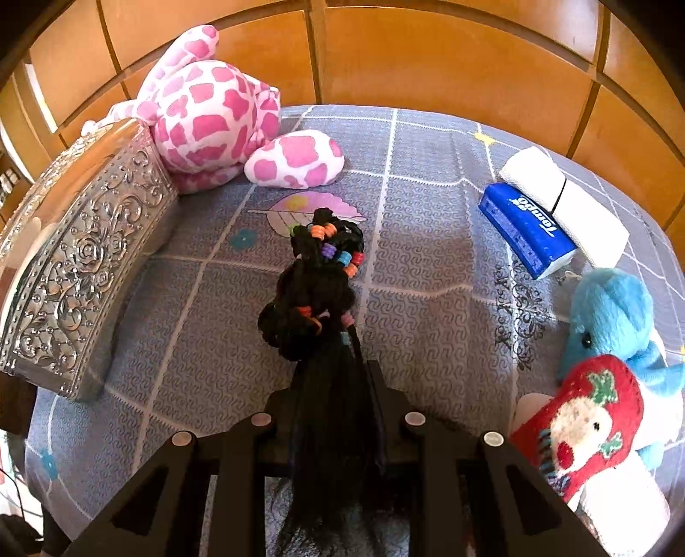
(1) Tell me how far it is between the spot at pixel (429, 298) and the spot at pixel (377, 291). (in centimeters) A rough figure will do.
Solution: 3 centimeters
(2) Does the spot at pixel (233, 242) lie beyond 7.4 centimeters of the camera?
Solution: yes
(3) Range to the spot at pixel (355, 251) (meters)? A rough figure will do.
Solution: 0.14 meters
